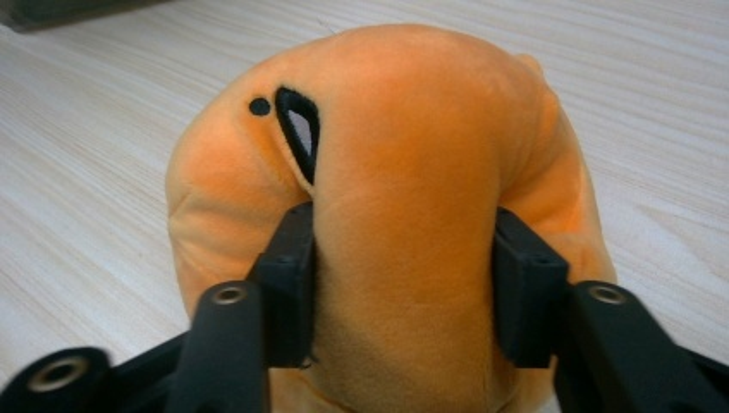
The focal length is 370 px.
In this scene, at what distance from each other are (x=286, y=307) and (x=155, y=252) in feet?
0.466

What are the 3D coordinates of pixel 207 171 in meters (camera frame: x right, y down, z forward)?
(-0.042, -0.010, 0.100)

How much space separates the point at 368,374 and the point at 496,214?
50 mm

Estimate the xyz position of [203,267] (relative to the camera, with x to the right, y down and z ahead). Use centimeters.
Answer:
(-4.5, 1.7, 10.5)

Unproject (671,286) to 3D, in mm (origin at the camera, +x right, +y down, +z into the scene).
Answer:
(129, 33, 155)

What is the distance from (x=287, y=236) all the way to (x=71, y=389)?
4.4 centimetres

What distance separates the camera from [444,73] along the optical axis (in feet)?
0.278

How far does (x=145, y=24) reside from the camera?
0.256 m

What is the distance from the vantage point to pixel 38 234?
0.642 ft

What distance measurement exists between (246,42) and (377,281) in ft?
0.703

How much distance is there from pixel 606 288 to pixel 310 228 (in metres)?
0.061

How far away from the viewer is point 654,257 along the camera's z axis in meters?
0.160

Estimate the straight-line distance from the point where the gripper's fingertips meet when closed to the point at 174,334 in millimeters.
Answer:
118

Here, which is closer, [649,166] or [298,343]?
[298,343]

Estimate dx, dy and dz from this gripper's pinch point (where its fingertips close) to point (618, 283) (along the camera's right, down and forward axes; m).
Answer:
(0.099, 0.024, 0.045)

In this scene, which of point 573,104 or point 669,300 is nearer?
point 669,300

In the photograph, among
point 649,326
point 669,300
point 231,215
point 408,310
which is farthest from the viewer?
point 669,300

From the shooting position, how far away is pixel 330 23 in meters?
0.237

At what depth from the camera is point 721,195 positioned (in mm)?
168

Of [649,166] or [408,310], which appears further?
[649,166]

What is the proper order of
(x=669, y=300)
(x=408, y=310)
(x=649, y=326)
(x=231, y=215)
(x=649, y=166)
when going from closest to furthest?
(x=649, y=326) < (x=408, y=310) < (x=231, y=215) < (x=669, y=300) < (x=649, y=166)

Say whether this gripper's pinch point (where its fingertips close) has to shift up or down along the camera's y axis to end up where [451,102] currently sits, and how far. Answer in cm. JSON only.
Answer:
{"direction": "up", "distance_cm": 3.2}

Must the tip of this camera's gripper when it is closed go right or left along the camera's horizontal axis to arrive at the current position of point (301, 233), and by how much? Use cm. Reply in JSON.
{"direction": "left", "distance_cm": 2.3}

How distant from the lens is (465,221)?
0.264 ft

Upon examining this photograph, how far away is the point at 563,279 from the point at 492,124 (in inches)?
1.48

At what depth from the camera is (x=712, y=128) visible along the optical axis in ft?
0.596

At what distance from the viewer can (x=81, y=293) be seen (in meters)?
0.180
